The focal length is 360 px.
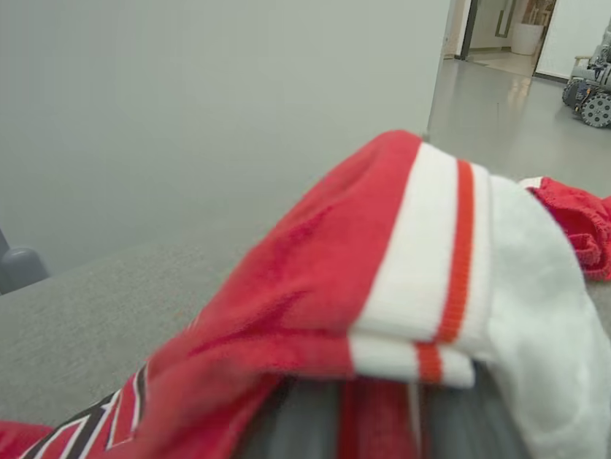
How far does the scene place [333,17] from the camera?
0.672m

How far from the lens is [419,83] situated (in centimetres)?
90.7

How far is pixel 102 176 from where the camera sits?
57.7 cm

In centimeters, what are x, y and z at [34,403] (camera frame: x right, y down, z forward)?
(-14.7, 9.5, 22.2)

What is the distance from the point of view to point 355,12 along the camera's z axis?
0.694 m

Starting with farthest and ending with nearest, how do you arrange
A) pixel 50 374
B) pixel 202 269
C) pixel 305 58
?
pixel 305 58 → pixel 202 269 → pixel 50 374

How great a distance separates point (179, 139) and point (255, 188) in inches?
6.97

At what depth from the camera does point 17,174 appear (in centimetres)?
51.7

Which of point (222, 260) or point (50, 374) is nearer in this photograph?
point (50, 374)

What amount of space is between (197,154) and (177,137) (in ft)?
0.151

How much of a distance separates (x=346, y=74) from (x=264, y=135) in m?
0.230

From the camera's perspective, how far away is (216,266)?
32.6 centimetres

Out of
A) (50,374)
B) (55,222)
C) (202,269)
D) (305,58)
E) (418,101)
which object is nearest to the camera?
(50,374)

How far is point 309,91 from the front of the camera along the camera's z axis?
71.8 cm

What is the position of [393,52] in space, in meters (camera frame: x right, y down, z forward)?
(0.206, -0.422, 0.804)

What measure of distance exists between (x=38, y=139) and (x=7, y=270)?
190 millimetres

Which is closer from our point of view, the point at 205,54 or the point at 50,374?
the point at 50,374

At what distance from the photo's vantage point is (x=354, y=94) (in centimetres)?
79.2

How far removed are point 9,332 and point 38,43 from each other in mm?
367

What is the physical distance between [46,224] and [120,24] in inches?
11.65

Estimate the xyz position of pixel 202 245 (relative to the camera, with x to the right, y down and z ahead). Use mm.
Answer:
(-94, 14, 359)

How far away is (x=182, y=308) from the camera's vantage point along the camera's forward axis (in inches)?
11.12
